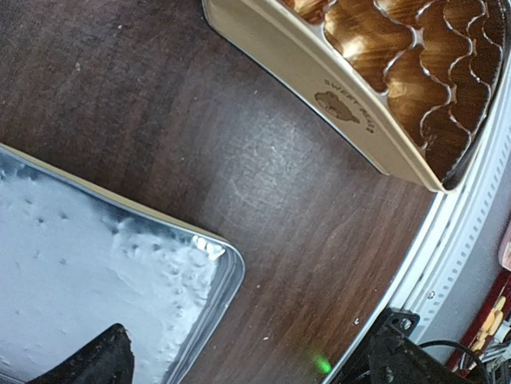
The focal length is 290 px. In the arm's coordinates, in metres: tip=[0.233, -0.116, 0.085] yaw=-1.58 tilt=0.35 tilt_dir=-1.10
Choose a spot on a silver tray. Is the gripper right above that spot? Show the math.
Silver tray: pixel (68, 273)
Spot straight below the gripper: (210, 252)
Gap right in the picture ≈ -0.086 m
Gap up in the picture ≈ -0.006 m
Picture right, in the arm's axes = (cos(yaw), sin(yaw)) = (cos(-1.58), sin(-1.58)) = (-0.009, -1.000)
Picture up, in the arm's axes = (-sin(yaw), cos(yaw)) = (1.000, -0.009)
Move = gap right × picture right + gap up × picture up = -0.086 × (-0.009, -1.000) + (-0.006) × (1.000, -0.009) = (-0.005, 0.086) m
Goal = tip + move = (0.233, -0.116) + (-0.005, 0.086) = (0.228, -0.030) m
Length of the move = √((-0.005)² + 0.086²) = 0.086 m
Lined up (within 0.02 m)? 0.086 ≥ 0.02, so no
